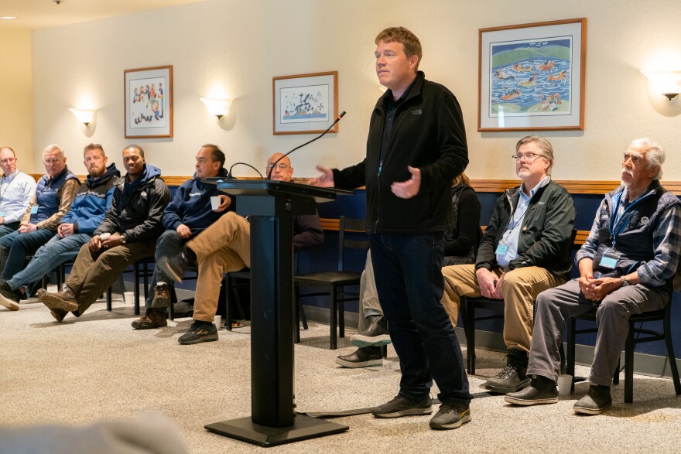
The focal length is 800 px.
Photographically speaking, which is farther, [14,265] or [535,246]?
[14,265]

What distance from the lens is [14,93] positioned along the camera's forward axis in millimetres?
8297

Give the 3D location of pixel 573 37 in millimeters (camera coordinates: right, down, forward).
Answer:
(1325, -1077, 4562)

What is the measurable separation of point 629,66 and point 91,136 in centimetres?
520

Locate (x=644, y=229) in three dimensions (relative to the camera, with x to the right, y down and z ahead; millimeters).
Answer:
(1426, 11, 3771)

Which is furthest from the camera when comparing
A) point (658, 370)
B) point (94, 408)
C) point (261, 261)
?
point (658, 370)

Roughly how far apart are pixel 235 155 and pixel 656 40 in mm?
3379

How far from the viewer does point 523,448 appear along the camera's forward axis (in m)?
3.02

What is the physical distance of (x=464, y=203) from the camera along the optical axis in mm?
4609

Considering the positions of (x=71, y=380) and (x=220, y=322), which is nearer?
(x=71, y=380)

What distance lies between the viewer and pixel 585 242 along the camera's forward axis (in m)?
4.12

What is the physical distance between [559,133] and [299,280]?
1792 millimetres

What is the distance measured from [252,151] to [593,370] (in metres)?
3.54

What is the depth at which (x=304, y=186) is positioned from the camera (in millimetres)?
2920

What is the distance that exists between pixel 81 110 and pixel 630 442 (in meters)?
6.15

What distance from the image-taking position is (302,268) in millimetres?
5934

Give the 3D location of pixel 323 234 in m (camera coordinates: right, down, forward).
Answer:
(-0.12, 0.05, 5.62)

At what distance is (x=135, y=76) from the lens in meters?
7.25

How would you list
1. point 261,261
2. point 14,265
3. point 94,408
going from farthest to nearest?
point 14,265 → point 94,408 → point 261,261

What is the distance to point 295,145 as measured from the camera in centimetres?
603

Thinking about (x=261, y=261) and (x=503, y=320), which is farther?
(x=503, y=320)

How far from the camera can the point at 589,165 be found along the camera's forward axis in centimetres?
455

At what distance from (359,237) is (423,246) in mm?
2546
